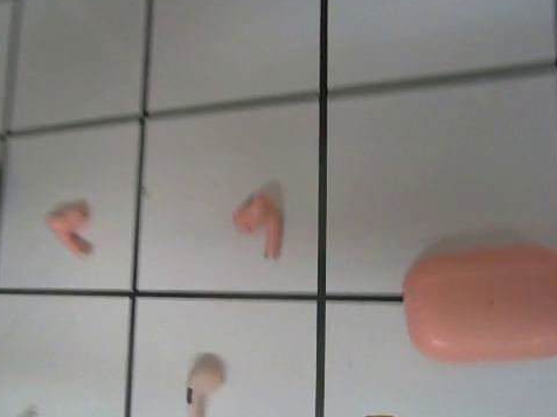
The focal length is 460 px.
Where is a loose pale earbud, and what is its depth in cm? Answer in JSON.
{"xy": [204, 388], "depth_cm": 23.0}
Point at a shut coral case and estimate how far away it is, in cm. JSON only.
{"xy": [492, 303], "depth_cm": 17.5}
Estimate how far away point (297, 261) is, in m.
0.22
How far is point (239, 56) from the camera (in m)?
0.24
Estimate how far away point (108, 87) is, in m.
0.27
